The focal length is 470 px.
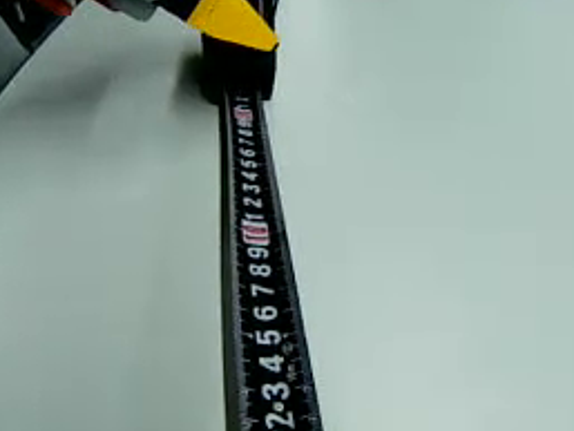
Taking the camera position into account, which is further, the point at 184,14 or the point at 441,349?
the point at 184,14

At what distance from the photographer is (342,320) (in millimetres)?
167

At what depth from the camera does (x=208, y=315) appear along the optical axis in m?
0.170

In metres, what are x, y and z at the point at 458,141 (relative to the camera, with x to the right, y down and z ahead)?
(0.098, -0.043, 0.256)

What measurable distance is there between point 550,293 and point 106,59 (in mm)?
366

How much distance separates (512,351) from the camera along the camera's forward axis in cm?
15.4

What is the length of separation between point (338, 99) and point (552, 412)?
0.719ft

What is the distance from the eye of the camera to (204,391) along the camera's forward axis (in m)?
0.147

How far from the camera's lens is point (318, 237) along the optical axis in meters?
0.200

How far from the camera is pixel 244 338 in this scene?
0.150 meters

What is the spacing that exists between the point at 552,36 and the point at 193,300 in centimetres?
45.7

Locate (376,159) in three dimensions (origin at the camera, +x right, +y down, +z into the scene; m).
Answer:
(0.046, -0.029, 0.242)

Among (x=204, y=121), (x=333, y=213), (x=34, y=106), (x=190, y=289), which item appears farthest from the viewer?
(x=34, y=106)

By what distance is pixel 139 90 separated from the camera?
0.313 meters

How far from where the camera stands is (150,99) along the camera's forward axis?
302mm

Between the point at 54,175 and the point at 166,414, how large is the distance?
16.2 cm

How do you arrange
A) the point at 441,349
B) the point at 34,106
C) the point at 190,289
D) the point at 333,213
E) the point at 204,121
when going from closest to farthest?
the point at 441,349, the point at 190,289, the point at 333,213, the point at 204,121, the point at 34,106

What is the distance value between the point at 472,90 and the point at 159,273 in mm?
243

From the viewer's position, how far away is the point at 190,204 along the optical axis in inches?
8.60

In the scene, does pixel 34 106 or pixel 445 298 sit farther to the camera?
pixel 34 106

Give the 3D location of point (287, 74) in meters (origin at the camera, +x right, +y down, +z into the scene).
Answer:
(0.000, -0.099, 0.321)

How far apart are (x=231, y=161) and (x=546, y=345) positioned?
0.161m

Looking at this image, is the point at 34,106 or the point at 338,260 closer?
the point at 338,260
